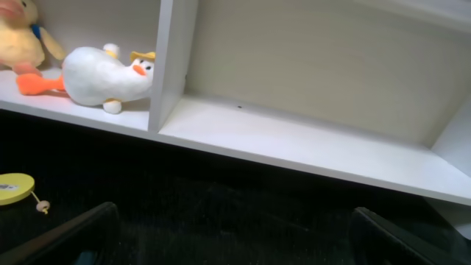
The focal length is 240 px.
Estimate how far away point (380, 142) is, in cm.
46.2
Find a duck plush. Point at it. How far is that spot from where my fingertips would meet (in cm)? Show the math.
Where the fingertips would meet: at (234, 208), depth ≈ 9.9 cm
Duck plush: at (100, 82), depth ≈ 29.3 cm
Ahead = object depth − fingertip depth = 29.3 − 9.9 = 19.4 cm
Right of the fingertips ≈ -16.4 cm
Down from the fingertips ≈ -9.5 cm
Distance = √(ahead² + right² + down²) = √(19.4² + (-16.4)² + (-9.5)²) = 27.1 cm
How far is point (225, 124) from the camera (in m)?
0.369
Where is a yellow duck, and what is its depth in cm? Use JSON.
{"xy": [22, 54], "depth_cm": 35.7}
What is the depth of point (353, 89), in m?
0.467
